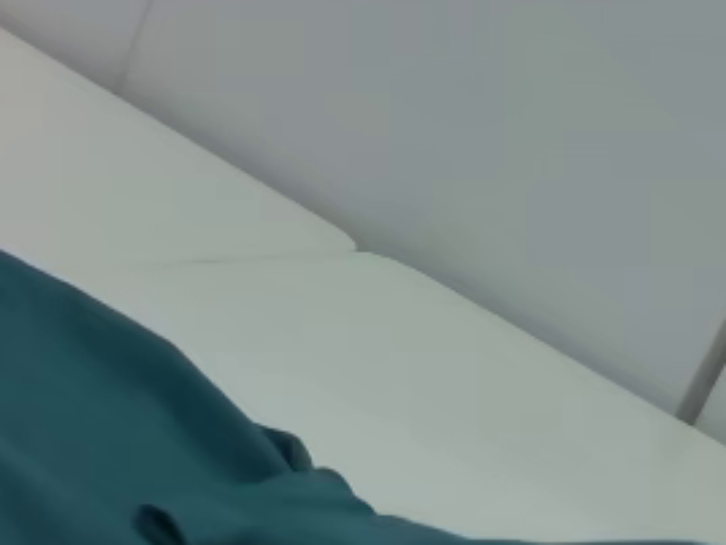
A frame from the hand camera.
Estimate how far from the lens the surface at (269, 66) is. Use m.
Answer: Depth: 0.922 metres.
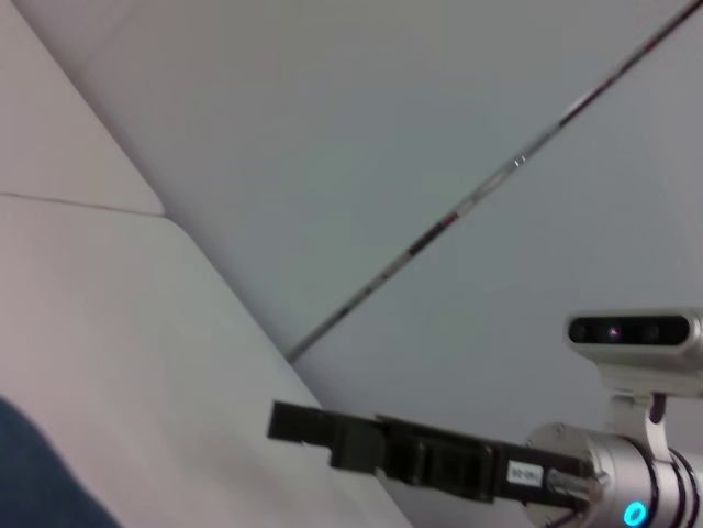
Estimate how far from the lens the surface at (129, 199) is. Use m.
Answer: Depth: 0.634 metres.
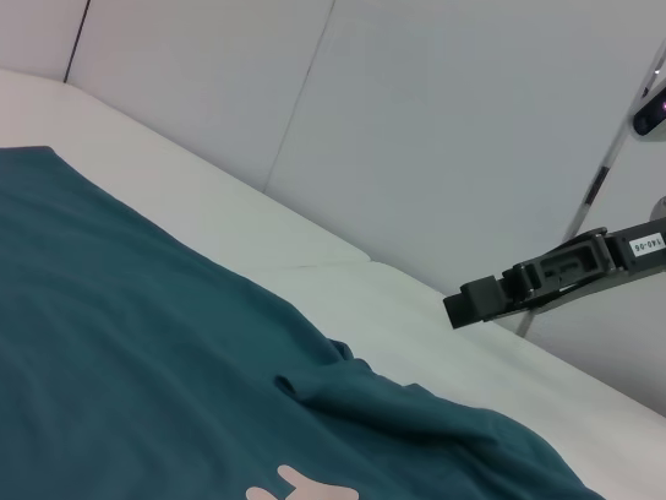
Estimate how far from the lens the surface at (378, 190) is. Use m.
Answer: Depth: 0.906 metres.
